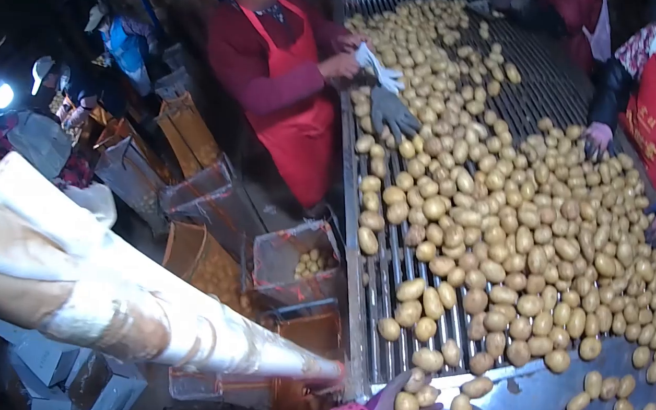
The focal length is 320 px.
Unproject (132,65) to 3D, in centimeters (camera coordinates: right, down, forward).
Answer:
(-171.2, -125.8, 224.9)

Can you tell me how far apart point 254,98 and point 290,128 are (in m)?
0.287

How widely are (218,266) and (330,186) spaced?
0.582 m

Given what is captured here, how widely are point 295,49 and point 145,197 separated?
127.3cm

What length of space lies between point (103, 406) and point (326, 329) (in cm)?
128.3

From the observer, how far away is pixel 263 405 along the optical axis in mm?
1059

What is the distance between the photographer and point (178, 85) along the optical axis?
184.0 centimetres

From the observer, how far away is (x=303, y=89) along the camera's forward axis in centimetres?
91.7

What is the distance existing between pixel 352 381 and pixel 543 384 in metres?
0.434

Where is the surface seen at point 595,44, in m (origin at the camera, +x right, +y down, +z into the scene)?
(1.349, -0.868, 1.057)

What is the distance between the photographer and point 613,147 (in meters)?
0.746

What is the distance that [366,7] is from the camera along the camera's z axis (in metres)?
1.549

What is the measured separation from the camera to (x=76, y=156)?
1.378 metres

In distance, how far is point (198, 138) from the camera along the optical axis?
6.229ft

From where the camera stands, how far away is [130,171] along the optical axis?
1.522 metres

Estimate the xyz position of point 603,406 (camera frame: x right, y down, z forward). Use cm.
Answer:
(64.6, 45.6, 42.2)

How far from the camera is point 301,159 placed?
4.154 ft
